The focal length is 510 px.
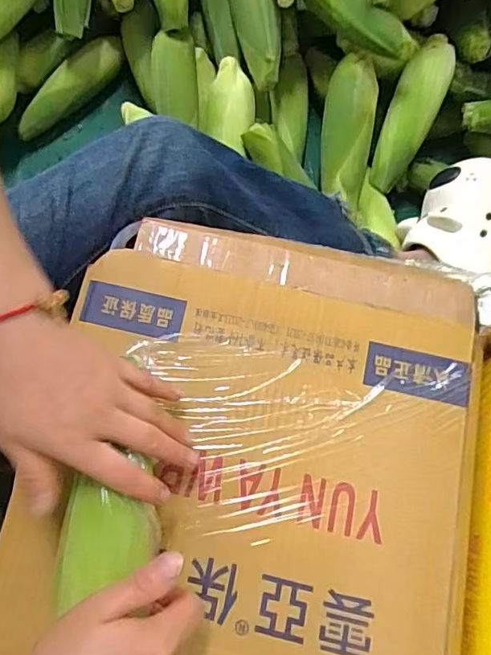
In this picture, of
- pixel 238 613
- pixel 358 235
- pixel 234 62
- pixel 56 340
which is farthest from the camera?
pixel 234 62

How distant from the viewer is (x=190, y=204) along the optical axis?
475 mm

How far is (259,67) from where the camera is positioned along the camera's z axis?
0.688 metres

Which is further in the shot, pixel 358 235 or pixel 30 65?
pixel 30 65

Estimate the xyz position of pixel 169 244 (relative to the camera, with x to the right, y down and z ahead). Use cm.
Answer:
(-6.7, -7.2, 44.5)

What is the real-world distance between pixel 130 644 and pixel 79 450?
111mm

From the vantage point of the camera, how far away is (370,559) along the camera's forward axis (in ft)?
1.258

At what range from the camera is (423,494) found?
402 mm

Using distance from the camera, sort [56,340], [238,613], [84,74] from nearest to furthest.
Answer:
[56,340] < [238,613] < [84,74]

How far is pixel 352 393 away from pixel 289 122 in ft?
1.721

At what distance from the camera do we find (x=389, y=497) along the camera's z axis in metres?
0.397

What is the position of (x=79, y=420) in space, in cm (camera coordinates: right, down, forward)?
(-10.3, 5.8, 31.0)

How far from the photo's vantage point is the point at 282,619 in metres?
0.368

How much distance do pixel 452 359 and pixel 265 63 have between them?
1.555 feet

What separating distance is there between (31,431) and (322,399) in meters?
0.219

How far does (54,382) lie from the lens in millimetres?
304

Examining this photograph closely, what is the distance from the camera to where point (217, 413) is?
0.404 m

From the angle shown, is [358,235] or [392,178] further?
[392,178]

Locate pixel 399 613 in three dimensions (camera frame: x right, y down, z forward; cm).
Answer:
(10.9, 20.4, 37.7)

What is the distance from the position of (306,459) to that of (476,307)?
0.199 metres

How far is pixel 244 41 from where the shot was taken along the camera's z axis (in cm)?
69.1

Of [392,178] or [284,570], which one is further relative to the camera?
[392,178]

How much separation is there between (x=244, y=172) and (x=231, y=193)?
0.033 metres
